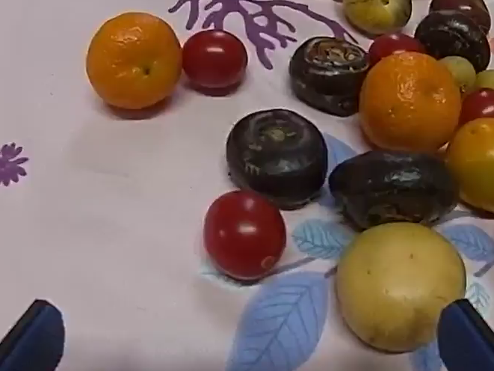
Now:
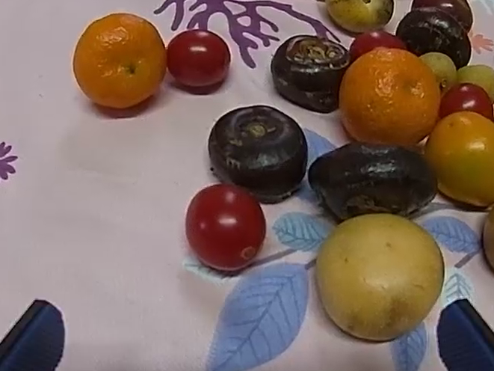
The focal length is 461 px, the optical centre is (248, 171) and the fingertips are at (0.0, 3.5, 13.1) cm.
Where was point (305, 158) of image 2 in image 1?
[325, 164]
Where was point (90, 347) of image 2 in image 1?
[102, 356]
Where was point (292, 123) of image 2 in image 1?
[312, 127]
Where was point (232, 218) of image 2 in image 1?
[252, 225]
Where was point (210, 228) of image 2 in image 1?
[229, 236]
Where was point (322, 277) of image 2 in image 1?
[342, 287]
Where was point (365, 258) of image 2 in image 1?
[387, 269]
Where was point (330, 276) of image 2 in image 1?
[351, 286]
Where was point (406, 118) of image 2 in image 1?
[427, 124]
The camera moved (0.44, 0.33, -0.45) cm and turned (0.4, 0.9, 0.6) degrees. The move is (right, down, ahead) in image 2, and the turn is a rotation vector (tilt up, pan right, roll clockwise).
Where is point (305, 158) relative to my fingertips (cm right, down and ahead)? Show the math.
Same point in image 1: (325, 164)
Lens distortion: small
With the camera's turn undone = (325, 164) rotated by (-0.4, -0.9, -0.6) degrees = (318, 166)
Disparity in x = 318 - 305 = 13 px
Pixels from centre = 318 - 248 = 70 px
Depth = (focal length · move right - pixels from centre · move ahead) / disparity = (461 · 0.44 - 70 · (-0.45)) / 13 = (202.84 - (-31.5)) / 13 = 234.34 / 13 = 18.0 cm
Right of the camera = (x - centre x) · depth / focal length = (305 - 248) · 18.0 / 461 = 2.2 cm
Down from the camera = (y - centre y) · depth / focal length = (158 - 171) · 18.0 / 461 = -0.5 cm
From the fingertips = (right, down, depth) - fingertips = (2.2, -0.5, 18.0) - (0.0, 3.5, 13.1) = (2.2, -4.0, 4.9) cm
If I closed now, would that point be between the fingertips? no
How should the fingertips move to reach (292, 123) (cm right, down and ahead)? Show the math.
Same point in image 1: (312, 127)
Lens distortion: small
With the camera's turn undone = (312, 127) rotated by (-0.4, -0.9, -0.6) degrees = (304, 130)
Disparity in x = 304 - 292 = 12 px
Pixels from centre = 304 - 248 = 56 px
Depth = (focal length · move right - pixels from centre · move ahead) / disparity = (461 · 0.44 - 56 · (-0.45)) / 12 = (202.84 - (-25.2)) / 12 = 228.04 / 12 = 19.0 cm
Right of the camera = (x - centre x) · depth / focal length = (292 - 248) · 19.0 / 461 = 1.8 cm
Down from the camera = (y - centre y) · depth / focal length = (123 - 171) · 19.0 / 461 = -2.0 cm
From the fingertips = (right, down, depth) - fingertips = (1.8, -2.0, 19.0) - (0.0, 3.5, 13.1) = (1.8, -5.5, 5.9) cm
If I closed now, would that point be between the fingertips? no
